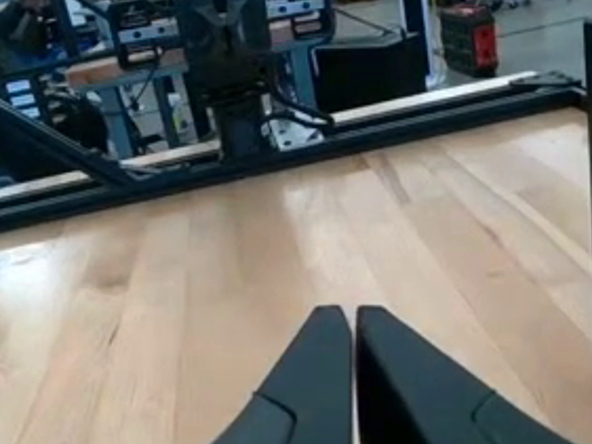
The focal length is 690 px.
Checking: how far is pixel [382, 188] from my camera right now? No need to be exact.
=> Around 634 millimetres.
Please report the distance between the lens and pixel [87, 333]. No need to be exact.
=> Around 486 millimetres.
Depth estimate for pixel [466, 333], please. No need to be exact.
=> Around 397 millimetres.
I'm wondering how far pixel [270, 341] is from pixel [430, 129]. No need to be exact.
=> Around 398 millimetres.
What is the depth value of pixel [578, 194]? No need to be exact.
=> Around 539 millimetres.
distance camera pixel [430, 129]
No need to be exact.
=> Around 745 millimetres.
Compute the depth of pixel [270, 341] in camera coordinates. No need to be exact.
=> Around 426 millimetres.
